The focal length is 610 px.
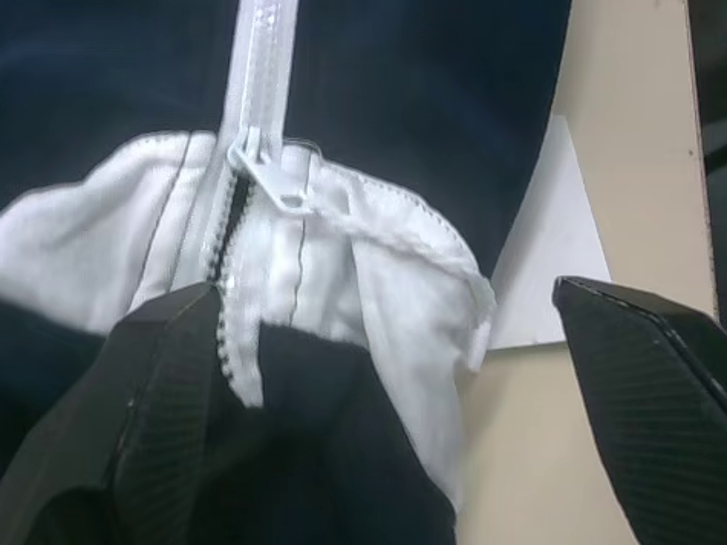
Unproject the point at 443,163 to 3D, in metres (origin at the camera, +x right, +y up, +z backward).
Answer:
(0.020, 0.028, -0.157)

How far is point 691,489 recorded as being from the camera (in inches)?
2.79

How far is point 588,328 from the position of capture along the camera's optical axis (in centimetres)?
9.5

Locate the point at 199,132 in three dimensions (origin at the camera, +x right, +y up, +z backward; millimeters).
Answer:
(-38, 33, -138)

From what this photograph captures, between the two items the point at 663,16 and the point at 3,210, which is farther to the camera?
the point at 663,16

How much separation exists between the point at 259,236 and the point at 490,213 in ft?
0.215

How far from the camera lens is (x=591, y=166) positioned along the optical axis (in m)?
0.214

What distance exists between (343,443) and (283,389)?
0.060 ft

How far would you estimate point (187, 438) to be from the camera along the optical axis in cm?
7.6

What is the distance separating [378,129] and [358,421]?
0.072 m

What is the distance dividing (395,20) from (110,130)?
79 millimetres

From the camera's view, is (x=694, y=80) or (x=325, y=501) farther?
(x=694, y=80)

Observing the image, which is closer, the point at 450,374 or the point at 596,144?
the point at 450,374

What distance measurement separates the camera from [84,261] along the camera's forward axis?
12.0cm

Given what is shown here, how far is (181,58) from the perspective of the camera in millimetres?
145

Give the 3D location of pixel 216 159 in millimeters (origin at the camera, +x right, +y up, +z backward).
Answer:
(-34, 26, -135)

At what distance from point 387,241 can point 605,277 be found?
3.57 inches

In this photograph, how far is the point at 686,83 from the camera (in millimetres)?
223

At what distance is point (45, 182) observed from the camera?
131mm

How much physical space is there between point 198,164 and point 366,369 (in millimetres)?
60

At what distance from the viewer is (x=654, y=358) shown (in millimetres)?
77
